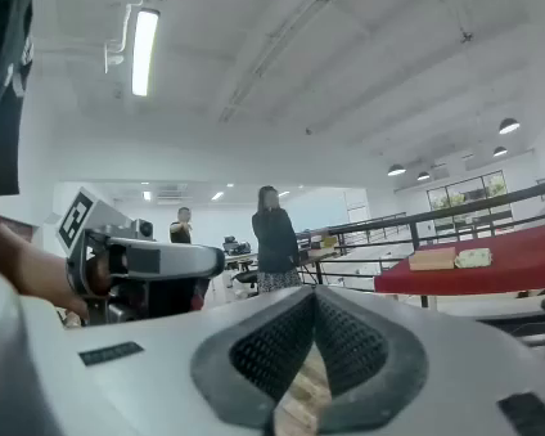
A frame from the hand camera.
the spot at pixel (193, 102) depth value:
127.0 in
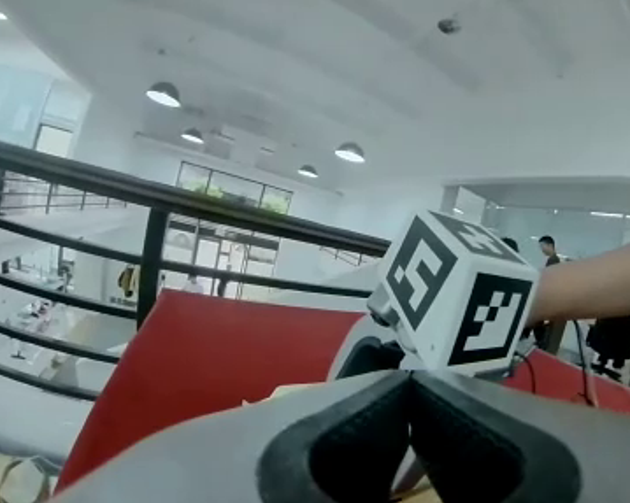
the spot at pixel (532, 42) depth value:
69.1 in
